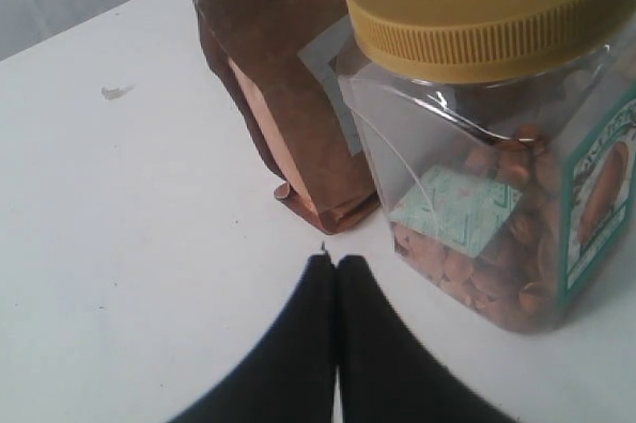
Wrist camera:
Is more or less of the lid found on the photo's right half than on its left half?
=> more
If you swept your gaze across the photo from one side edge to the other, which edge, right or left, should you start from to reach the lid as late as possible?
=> left
